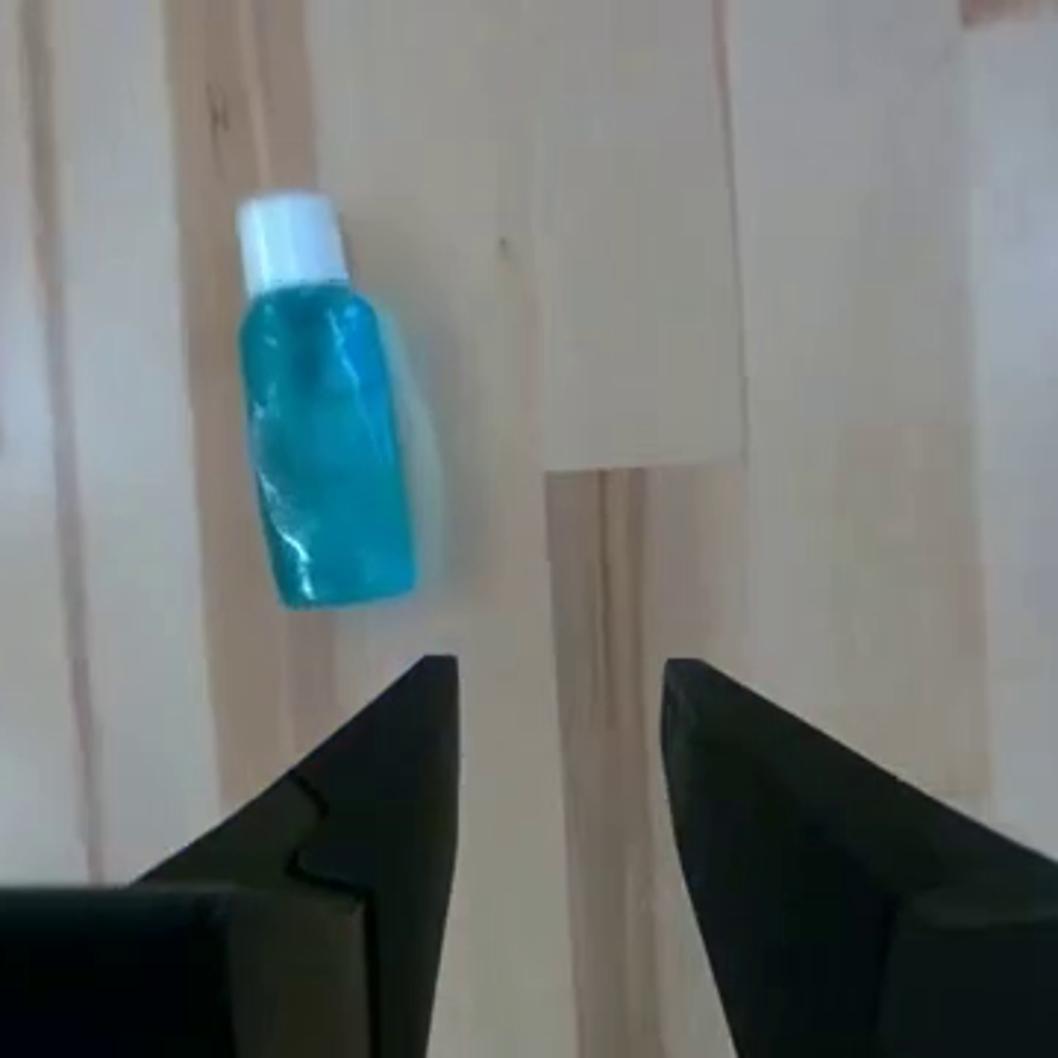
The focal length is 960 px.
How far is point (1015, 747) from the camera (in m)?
0.186
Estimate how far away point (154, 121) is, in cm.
23.6
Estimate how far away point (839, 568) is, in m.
0.194
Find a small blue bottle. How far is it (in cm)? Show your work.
Pixel: (324, 448)
Edges: (290, 193), (349, 603)
Size in the image = sqrt((349 - 290)^2 + (603 - 193)^2) = 414 px
True size: about 9.0 cm
Depth = focal length * true size / size in the image = 960 * 9.0 / 414 = 20.9 cm
